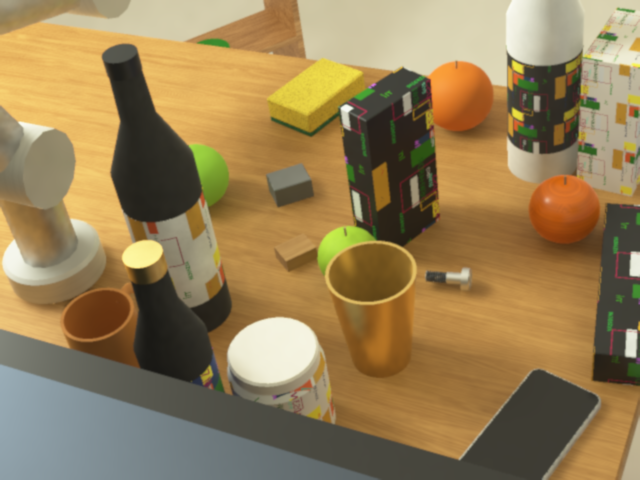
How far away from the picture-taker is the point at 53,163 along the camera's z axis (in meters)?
1.009

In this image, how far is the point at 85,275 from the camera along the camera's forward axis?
108.0 cm

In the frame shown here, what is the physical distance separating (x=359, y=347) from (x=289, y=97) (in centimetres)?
42.9

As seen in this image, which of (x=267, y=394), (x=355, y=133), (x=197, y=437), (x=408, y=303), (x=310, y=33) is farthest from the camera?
(x=310, y=33)

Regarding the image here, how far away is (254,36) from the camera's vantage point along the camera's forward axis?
2.381 meters

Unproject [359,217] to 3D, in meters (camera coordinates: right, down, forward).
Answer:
(0.040, -0.023, 1.055)

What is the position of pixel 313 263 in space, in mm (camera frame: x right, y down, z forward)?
(-7, 24, 1081)

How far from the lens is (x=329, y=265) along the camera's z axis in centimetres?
91.6

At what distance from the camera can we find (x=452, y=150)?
3.914ft

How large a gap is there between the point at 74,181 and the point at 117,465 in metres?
0.761

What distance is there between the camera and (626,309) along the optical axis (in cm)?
92.7

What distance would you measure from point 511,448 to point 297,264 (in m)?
0.314

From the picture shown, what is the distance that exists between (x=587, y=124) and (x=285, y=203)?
0.333 metres

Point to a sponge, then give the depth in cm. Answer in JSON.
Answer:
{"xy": [315, 96], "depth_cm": 125.0}

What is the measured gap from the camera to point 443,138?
47.72 inches

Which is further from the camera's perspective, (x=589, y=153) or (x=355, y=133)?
(x=589, y=153)

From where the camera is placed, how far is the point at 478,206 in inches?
43.88

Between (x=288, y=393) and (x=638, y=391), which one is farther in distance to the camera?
(x=638, y=391)

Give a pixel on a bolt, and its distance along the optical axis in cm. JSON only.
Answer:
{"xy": [451, 278], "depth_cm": 101.7}
